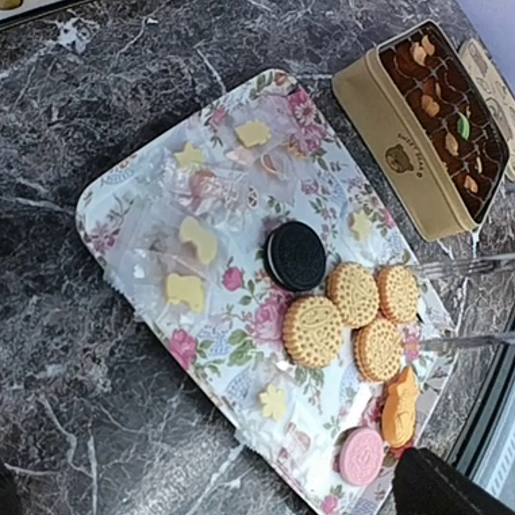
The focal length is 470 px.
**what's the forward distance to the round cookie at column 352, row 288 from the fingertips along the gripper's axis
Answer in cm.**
roughly 21.2 cm

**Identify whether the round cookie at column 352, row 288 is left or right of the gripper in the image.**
right

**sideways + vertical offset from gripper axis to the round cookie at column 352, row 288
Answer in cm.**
10.5 cm right, 7.2 cm down

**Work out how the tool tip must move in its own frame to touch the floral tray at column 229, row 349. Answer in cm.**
1.5 cm right, 8.2 cm down, 15.8 cm forward

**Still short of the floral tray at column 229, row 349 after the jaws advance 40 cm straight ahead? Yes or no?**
no

